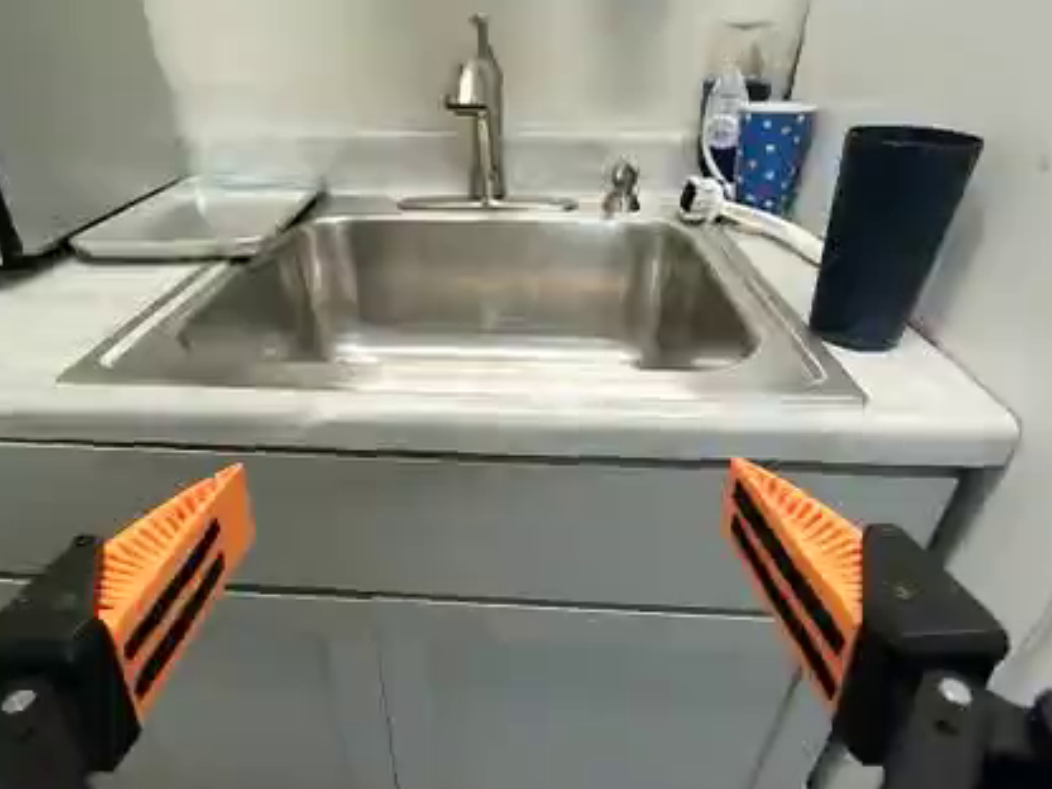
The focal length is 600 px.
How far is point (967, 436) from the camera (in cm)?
41.8
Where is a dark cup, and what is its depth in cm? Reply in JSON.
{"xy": [904, 175], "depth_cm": 42.9}
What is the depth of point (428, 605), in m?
0.53
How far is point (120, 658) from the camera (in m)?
0.12
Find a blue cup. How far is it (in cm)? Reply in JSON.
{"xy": [775, 127], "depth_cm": 73.6}
